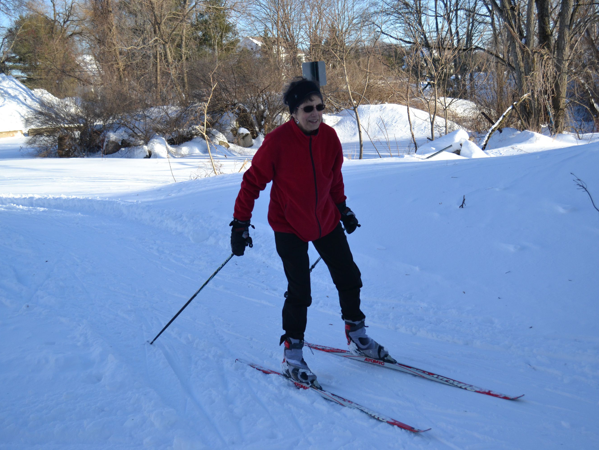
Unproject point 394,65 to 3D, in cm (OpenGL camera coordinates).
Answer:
(303, 510, -1427)

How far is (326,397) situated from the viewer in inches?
99.9

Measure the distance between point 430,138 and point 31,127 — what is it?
17.0 metres

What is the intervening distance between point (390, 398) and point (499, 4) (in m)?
14.6

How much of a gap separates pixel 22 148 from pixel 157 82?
6.95 metres

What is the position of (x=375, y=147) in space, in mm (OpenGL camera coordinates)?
(2300, 2318, -13430)

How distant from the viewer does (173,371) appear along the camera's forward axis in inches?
114

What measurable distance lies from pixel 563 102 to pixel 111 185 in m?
11.7

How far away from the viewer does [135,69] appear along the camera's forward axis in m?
23.1

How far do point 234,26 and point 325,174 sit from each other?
2458 centimetres

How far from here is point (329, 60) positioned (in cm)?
1820

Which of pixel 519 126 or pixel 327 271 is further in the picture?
pixel 519 126

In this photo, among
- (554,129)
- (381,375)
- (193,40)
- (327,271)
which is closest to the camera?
(381,375)

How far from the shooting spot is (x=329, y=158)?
2725 mm

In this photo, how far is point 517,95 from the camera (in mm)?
12495

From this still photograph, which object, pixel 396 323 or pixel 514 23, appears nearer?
pixel 396 323

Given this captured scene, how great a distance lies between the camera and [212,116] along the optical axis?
1811cm

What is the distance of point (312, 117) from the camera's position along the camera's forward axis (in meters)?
2.54

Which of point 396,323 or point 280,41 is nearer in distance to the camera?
point 396,323

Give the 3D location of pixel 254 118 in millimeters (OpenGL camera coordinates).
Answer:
(-1805, 4231, -17965)

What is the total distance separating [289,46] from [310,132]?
18190mm

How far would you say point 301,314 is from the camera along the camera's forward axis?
2750 millimetres

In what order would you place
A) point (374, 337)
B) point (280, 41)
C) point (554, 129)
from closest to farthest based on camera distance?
point (374, 337), point (554, 129), point (280, 41)
